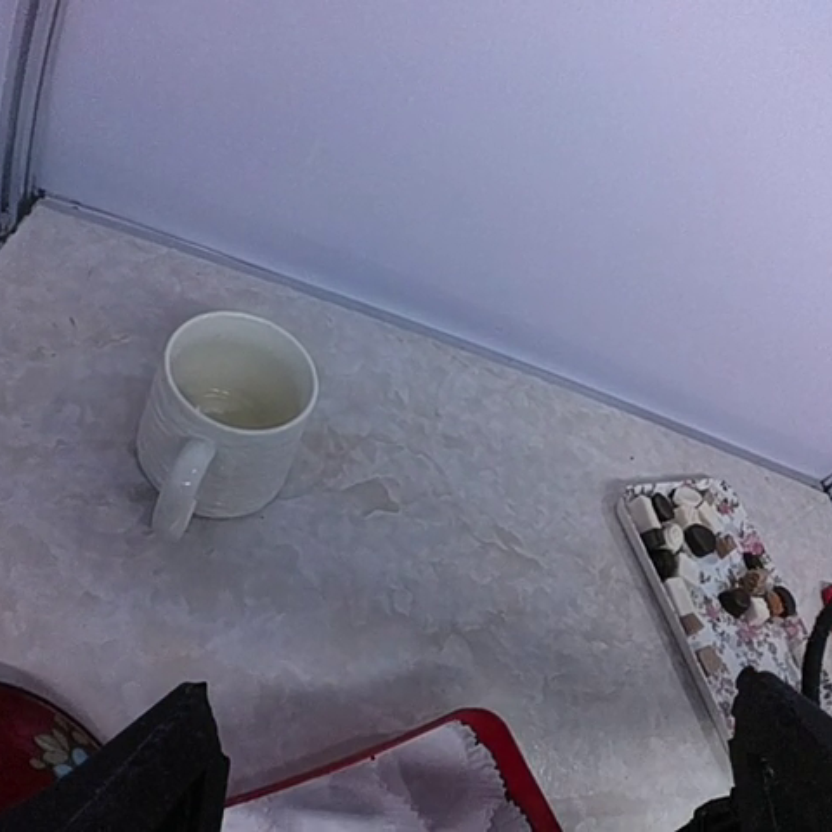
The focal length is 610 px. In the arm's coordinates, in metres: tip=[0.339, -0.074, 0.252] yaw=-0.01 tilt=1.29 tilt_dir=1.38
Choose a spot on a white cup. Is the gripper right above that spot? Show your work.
White cup: at (236, 385)
Spot straight below the gripper: (226, 821)
Offset right in the image: about -0.052 m
Offset up in the image: about 0.248 m
Image right, in the arm's axes = (cos(yaw), sin(yaw)) = (cos(-0.01), sin(-0.01)) = (1.000, -0.010)
Image up, in the arm's axes = (-sin(yaw), cos(yaw)) = (0.010, 1.000)
Move = offset right * image right + offset up * image up = -0.052 * (1.000, -0.010) + 0.248 * (0.010, 1.000) = (-0.050, 0.249) m
Target = tip + move = (0.339, -0.074) + (-0.050, 0.249) = (0.289, 0.175) m
Length of the move = sqrt((-0.050)^2 + 0.249^2) = 0.254 m
Lined up (within 0.02 m)? 0.254 >= 0.02, so no
